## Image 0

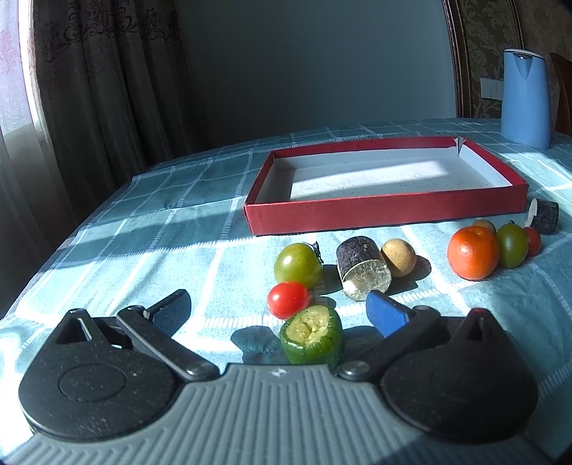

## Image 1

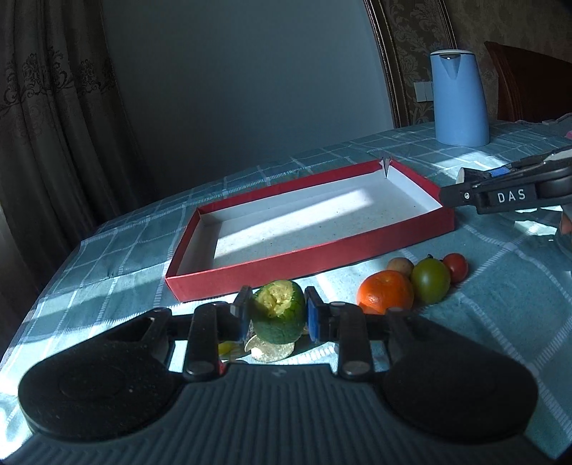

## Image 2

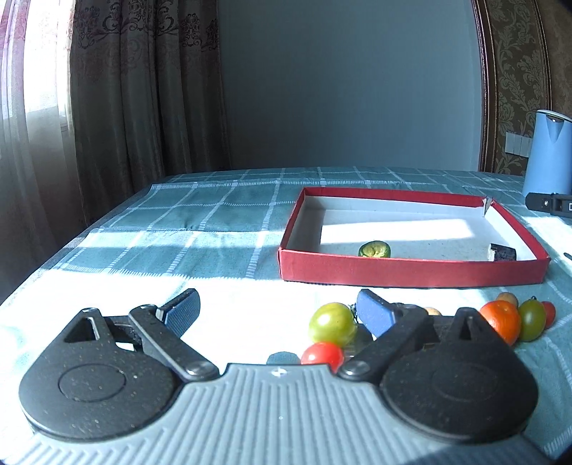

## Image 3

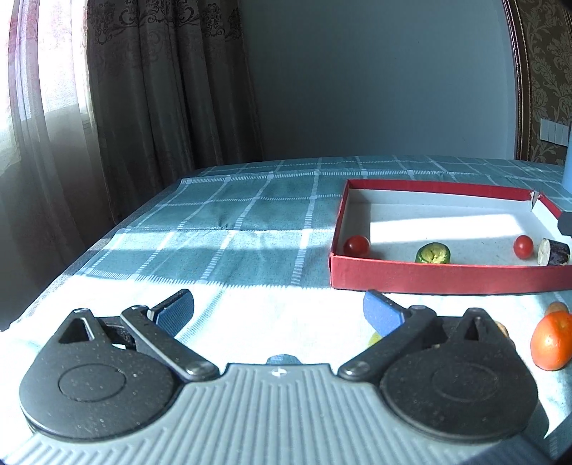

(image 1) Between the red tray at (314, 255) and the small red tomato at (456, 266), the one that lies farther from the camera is the red tray.
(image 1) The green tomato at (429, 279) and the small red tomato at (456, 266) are 3.5 cm apart.
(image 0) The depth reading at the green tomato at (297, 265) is 17.9 cm.
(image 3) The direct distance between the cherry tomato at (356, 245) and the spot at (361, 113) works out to 101.1 cm.
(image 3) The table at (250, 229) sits 33.8 cm from the camera.
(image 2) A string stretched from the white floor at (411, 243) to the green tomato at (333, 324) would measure 18.8 cm.
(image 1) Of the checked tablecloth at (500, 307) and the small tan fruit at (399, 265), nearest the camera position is the checked tablecloth.
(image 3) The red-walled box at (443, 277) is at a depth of 17.9 cm.
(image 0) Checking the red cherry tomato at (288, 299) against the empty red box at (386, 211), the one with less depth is the red cherry tomato.
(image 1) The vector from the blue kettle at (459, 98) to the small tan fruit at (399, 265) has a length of 50.6 cm.
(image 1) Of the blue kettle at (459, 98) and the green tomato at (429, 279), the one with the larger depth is the blue kettle.
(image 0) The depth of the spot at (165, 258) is 26.1 cm.
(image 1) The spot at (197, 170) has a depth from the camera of 126.4 cm.
